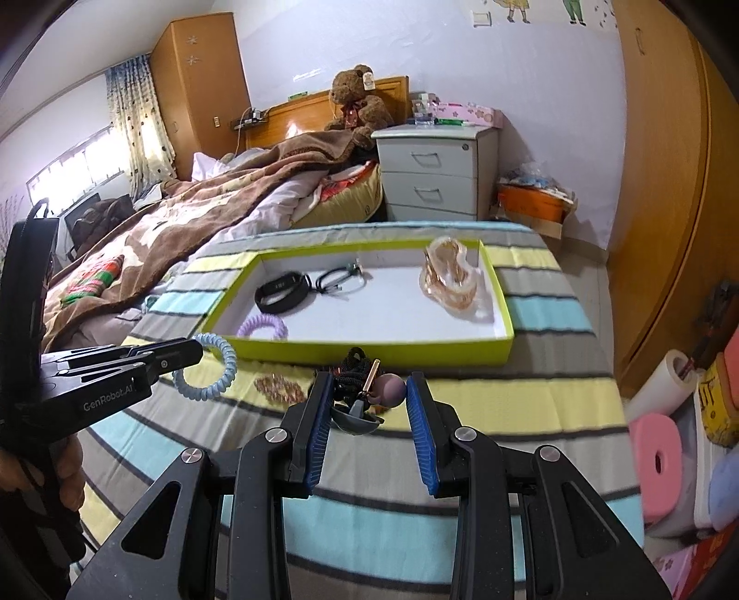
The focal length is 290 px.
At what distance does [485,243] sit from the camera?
0.352 m

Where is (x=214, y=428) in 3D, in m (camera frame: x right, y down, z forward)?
(-0.129, 0.099, 0.200)

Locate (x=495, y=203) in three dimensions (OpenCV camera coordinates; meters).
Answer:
(0.535, -0.448, 1.048)

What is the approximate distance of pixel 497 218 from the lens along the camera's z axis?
987 mm

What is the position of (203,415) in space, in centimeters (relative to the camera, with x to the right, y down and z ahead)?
(-14.6, 9.4, 21.0)

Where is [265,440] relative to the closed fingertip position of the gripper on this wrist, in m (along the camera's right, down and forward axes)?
(-0.032, 0.003, -0.054)

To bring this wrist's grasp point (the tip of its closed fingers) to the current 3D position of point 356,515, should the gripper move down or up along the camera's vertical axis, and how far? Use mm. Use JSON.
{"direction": "down", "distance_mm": 90}

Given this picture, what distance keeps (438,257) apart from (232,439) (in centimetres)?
24.9

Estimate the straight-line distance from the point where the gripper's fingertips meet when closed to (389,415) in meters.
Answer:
0.078

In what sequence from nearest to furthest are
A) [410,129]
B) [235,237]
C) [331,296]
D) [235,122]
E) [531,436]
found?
[531,436] → [331,296] → [235,237] → [410,129] → [235,122]

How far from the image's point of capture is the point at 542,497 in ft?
0.171

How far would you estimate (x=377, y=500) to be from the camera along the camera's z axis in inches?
5.85

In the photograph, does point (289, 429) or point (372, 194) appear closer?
point (289, 429)

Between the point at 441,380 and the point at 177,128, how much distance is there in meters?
2.720

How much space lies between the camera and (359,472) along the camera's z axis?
0.541 feet

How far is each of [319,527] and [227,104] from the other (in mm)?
2546

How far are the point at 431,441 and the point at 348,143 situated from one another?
126.2 centimetres

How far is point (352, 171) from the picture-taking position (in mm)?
1058

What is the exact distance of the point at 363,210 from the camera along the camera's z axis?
1.056 meters

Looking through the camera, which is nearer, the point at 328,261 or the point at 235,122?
the point at 328,261

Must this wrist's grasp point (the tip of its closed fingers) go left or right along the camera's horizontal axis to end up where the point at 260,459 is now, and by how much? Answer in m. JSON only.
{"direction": "left", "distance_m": 0.031}

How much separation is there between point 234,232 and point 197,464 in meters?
0.722

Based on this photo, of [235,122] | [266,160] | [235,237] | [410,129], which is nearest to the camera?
[235,237]

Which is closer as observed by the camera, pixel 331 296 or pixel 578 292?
pixel 331 296

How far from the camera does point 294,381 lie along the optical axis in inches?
9.02

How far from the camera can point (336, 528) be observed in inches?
5.37

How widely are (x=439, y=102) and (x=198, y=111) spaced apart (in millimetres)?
1746
